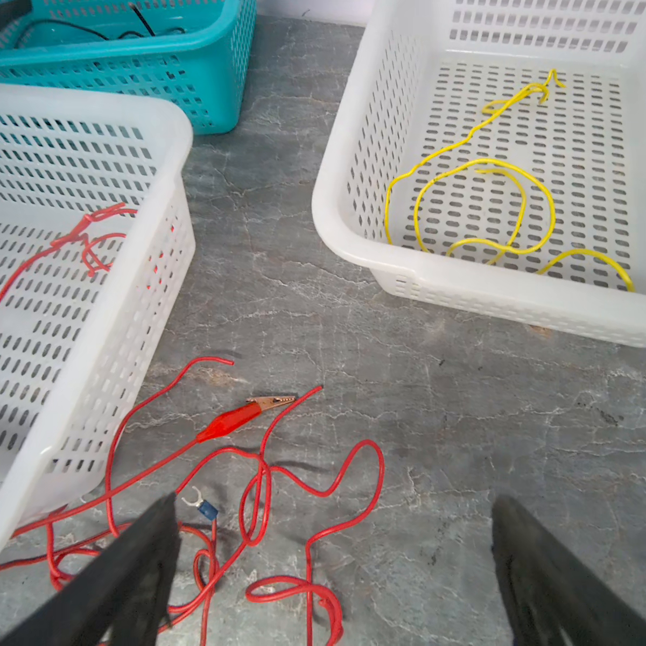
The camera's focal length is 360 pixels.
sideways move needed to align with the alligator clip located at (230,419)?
left 65mm

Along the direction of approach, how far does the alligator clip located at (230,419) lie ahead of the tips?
120mm

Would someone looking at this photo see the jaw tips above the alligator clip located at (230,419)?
no

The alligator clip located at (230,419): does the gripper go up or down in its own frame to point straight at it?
down

